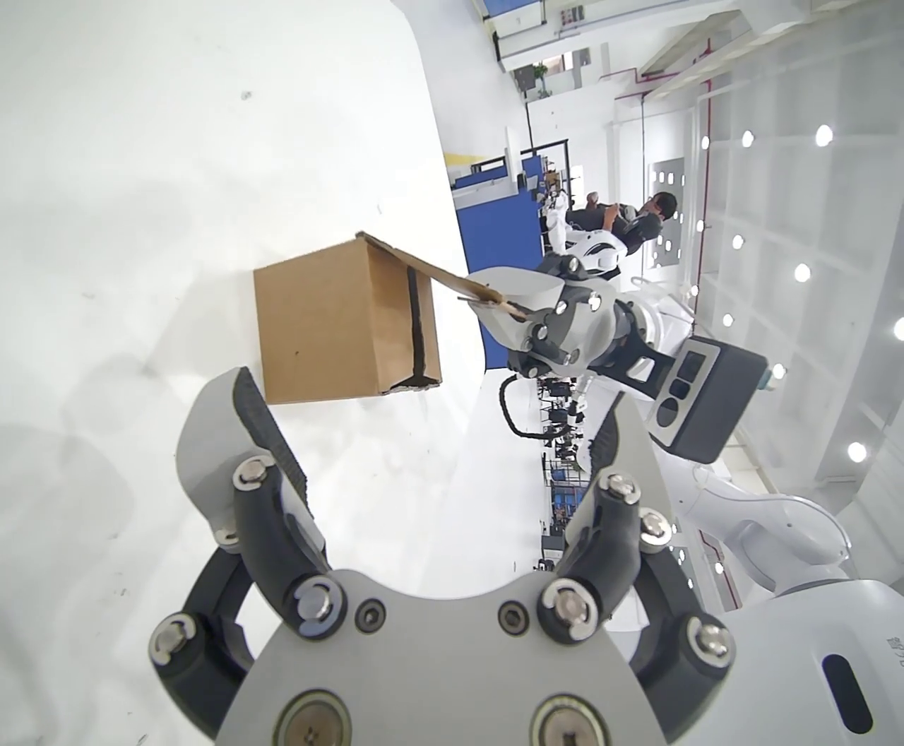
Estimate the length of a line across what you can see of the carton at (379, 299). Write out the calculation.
Physical size: about 8.0 cm
Opposite edges: (373, 238), (389, 394)
Size in the image = sqrt((389 - 373)^2 + (394 - 238)^2) = 157 px
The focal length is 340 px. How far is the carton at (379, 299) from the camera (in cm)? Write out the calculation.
Distance from the camera = focal length * physical size / size in the image = 340 * 8.0 / 157 = 17.3 cm
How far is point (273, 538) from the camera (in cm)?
6.6
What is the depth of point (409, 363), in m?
0.198
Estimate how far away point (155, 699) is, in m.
0.128
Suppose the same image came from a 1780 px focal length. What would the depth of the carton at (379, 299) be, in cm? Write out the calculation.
Distance from the camera = focal length * physical size / size in the image = 1780 * 8.0 / 157 = 90.7 cm
